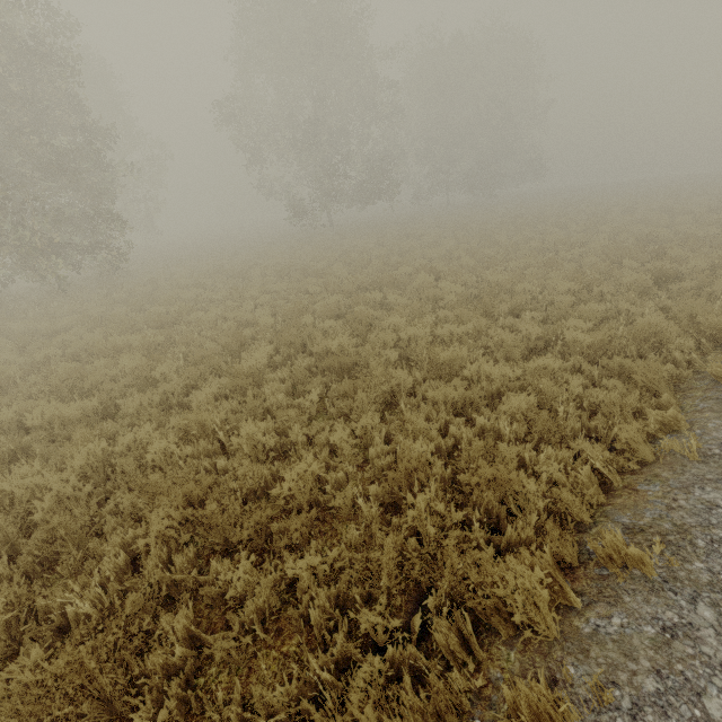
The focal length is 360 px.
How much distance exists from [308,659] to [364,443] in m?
2.73

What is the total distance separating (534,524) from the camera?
350 cm

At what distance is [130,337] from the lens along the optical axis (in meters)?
9.77

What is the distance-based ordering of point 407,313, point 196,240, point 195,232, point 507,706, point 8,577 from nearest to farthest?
point 507,706 < point 8,577 < point 407,313 < point 196,240 < point 195,232

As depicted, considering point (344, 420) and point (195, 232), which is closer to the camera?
point (344, 420)

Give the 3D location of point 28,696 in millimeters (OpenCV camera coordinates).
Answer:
(-2436, 2460, 2646)

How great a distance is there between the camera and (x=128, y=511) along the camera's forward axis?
4316 mm

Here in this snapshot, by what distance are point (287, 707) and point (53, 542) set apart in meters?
3.51

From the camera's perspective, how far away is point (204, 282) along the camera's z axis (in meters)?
15.2

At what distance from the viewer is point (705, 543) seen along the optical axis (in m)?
2.90

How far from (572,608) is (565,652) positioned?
468 mm

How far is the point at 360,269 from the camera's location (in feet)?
47.9

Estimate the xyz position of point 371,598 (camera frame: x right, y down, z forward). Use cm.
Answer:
(10, 215, 327)

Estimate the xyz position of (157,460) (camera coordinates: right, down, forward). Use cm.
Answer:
(-273, 134, 484)

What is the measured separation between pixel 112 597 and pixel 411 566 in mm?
2805

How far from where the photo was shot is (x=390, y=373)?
21.2ft

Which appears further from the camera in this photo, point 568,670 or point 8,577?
point 8,577

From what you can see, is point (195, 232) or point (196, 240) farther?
point (195, 232)

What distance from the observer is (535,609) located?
2.67m

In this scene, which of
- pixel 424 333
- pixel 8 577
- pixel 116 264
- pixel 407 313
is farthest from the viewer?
pixel 116 264
